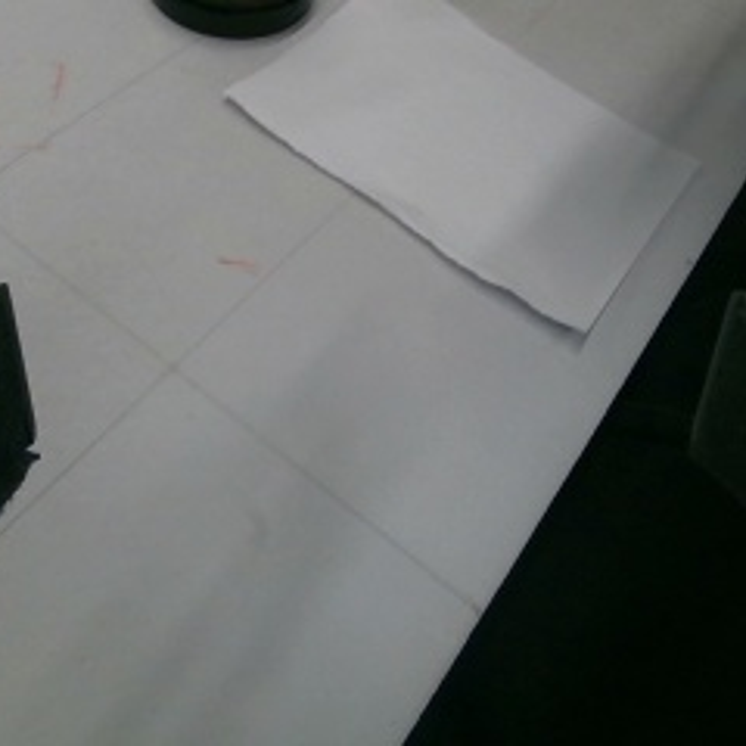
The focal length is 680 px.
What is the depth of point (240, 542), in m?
0.174
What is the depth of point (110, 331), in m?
0.197
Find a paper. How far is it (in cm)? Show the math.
Position in the image: (523, 178)
Edges: (304, 41), (635, 250)
Span in pixels = sqrt((635 - 304)^2 + (250 - 41)^2) = 391 px
Actual span: about 14.8 cm
Distance = focal length * actual span / span in pixels = 680 * 14.8 / 391 = 25.7 cm
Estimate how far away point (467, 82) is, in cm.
26.5
